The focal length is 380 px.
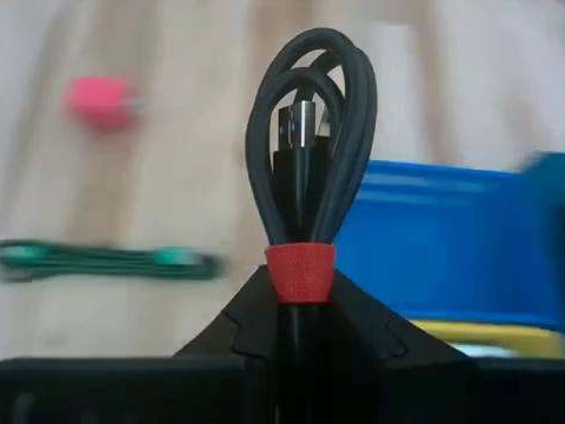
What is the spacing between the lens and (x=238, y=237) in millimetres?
311

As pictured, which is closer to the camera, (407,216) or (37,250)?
(37,250)

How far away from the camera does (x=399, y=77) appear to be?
1.320ft

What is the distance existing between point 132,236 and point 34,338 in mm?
98

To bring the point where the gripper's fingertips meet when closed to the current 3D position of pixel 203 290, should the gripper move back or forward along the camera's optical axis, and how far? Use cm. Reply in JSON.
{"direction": "forward", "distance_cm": 18.1}

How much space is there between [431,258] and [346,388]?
280 millimetres

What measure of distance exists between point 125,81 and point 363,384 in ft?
1.168

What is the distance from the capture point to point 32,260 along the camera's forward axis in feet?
0.872

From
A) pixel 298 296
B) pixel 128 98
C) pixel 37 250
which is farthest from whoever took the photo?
pixel 128 98

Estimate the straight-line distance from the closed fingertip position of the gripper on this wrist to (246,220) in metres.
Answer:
0.211

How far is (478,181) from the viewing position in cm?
31.1

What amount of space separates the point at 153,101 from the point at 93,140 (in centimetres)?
6.4

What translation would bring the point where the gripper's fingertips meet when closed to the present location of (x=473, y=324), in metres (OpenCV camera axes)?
(0.122, 0.055, 0.148)

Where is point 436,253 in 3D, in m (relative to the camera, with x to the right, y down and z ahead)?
(0.130, 0.036, 0.332)

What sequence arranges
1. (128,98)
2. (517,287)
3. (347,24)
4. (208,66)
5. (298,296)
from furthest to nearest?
(347,24)
(208,66)
(128,98)
(517,287)
(298,296)

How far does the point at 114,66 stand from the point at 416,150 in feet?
0.973

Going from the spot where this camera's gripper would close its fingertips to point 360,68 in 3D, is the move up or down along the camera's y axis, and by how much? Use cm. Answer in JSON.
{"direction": "up", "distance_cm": 5.8}

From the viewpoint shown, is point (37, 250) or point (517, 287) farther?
point (517, 287)

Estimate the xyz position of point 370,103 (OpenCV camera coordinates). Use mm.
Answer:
(23, -29, 101)

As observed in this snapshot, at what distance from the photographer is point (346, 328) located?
0.240ft

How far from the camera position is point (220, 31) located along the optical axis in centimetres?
38.5

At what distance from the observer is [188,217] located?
0.309m

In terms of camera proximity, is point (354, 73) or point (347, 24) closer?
point (354, 73)

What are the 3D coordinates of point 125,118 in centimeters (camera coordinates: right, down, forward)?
(-13.7, -8.1, 32.2)

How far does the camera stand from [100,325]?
0.268 m

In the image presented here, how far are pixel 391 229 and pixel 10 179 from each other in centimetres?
32.0

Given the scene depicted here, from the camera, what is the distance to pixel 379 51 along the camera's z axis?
411 mm
